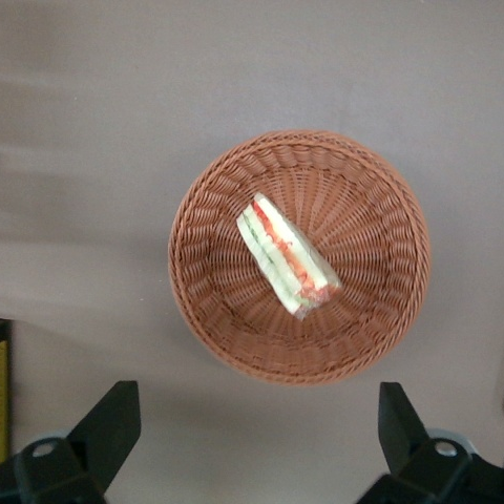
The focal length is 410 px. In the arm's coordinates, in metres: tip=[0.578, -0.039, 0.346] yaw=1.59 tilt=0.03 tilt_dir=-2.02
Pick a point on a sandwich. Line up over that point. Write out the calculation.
Sandwich: at (305, 282)
Where the gripper would land: (284, 274)
Error right in the image ≈ 0.019 m
Error up in the image ≈ -0.006 m
Image right, in the arm's axes = (cos(yaw), sin(yaw)) = (cos(1.59), sin(1.59)) = (-0.019, 1.000)
Image up, in the arm's axes = (-sin(yaw), cos(yaw)) = (-1.000, -0.019)
Move = error right · image right + error up · image up = 0.019 · (-0.019, 1.000) + (-0.006) · (-1.000, -0.019) = (0.006, 0.019) m
Target = tip + move = (0.578, -0.039) + (0.006, 0.019) = (0.584, -0.020) m
Length of the move = √(0.006² + 0.019²) = 0.01992 m
Lined up already (within 0.02 m)? 0.01992 < 0.02, so yes
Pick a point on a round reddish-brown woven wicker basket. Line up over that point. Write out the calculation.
Round reddish-brown woven wicker basket: at (356, 209)
Where the gripper would land: (284, 274)
Error right in the image ≈ 0.082 m
Error up in the image ≈ 0.057 m
Image right, in the arm's axes = (cos(yaw), sin(yaw)) = (cos(1.59), sin(1.59)) = (-0.019, 1.000)
Image up, in the arm's axes = (-sin(yaw), cos(yaw)) = (-1.000, -0.019)
Move = error right · image right + error up · image up = 0.082 · (-0.019, 1.000) + 0.057 · (-1.000, -0.019) = (-0.059, 0.081) m
Target = tip + move = (0.578, -0.039) + (-0.059, 0.081) = (0.519, 0.042) m
Length of the move = √((-0.059)² + 0.081²) = 0.100 m
Lined up already (within 0.02 m)? 0.100 ≥ 0.02, so no
